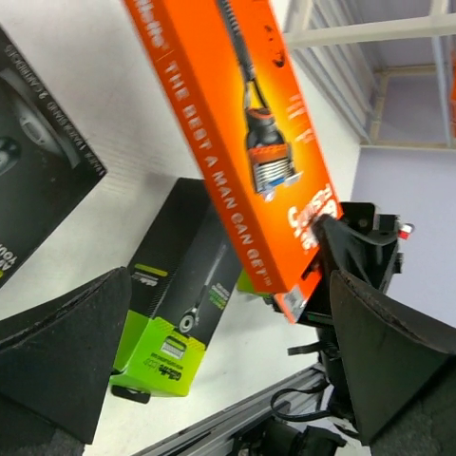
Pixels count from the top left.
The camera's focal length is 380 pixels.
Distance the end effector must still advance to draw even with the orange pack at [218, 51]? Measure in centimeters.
9.8 centimeters.
